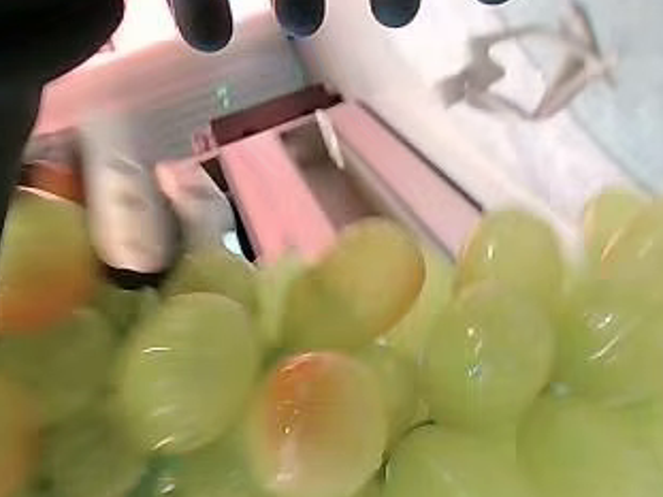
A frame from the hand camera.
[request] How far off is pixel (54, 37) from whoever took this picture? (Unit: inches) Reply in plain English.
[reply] The camera is 2.4 in from pixel (54, 37).
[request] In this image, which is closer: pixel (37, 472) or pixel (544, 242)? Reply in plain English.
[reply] Going with pixel (37, 472).
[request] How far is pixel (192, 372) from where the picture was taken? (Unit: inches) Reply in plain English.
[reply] Pixel (192, 372) sits about 3.1 in away.
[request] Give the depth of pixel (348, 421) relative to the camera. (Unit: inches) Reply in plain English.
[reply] Close to 3.2 in.
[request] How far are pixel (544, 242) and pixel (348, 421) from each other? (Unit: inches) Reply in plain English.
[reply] It comes to 1.5 in.
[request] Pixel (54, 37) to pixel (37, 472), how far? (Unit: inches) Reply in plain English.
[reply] About 1.8 in, straight-line.
